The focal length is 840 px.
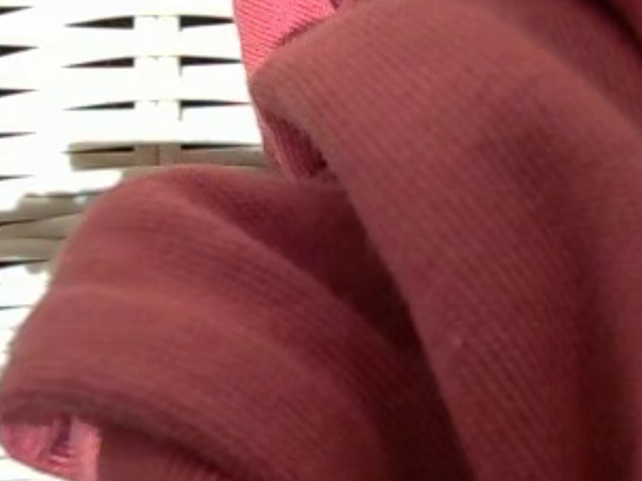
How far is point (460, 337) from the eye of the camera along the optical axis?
64 millimetres

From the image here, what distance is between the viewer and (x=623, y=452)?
61 mm

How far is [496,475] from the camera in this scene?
6.2cm

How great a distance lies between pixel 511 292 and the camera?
0.211 feet

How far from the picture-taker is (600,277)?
0.06 meters

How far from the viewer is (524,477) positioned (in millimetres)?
61
